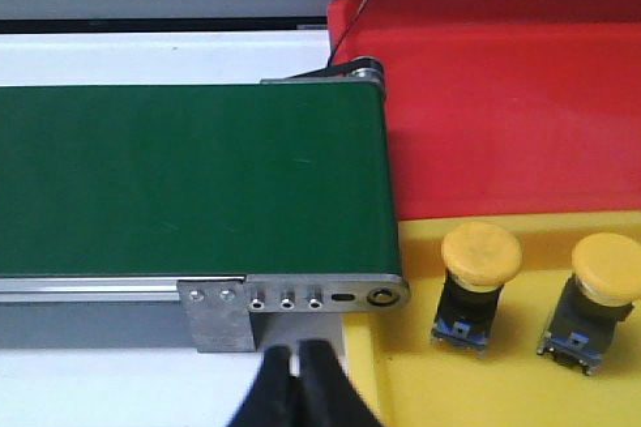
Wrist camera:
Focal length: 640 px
Tell me the x, y and z of the yellow-capped button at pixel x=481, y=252 as seen from the camera, in cm, with x right, y down, z forward.
(9.0, 1.6, 30.8)
